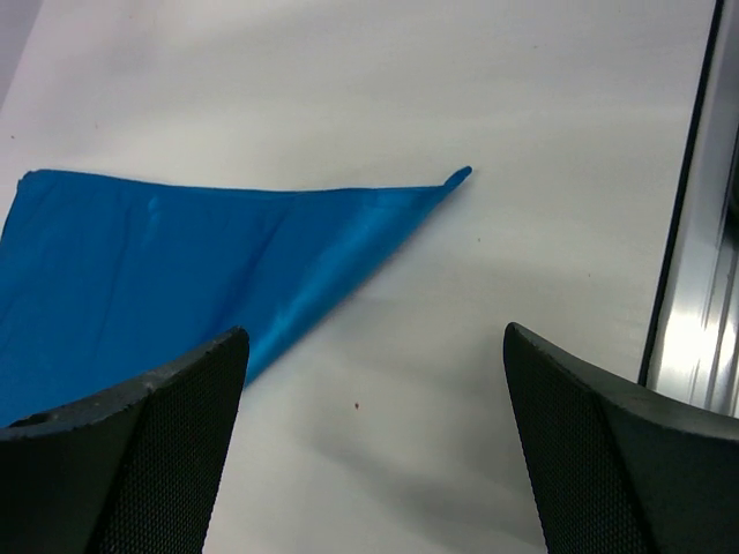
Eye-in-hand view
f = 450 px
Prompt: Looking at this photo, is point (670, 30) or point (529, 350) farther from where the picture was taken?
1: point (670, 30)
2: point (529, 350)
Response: 1

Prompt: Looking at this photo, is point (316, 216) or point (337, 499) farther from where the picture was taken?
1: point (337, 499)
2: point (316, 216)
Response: 2

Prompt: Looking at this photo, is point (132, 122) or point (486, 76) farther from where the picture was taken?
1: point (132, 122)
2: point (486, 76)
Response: 1

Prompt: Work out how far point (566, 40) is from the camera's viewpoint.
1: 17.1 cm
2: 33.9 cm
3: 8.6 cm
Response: 1

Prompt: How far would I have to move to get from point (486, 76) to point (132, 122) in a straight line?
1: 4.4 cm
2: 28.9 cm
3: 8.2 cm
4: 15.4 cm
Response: 2

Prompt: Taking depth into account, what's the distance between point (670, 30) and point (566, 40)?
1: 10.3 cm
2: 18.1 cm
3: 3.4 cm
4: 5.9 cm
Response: 3

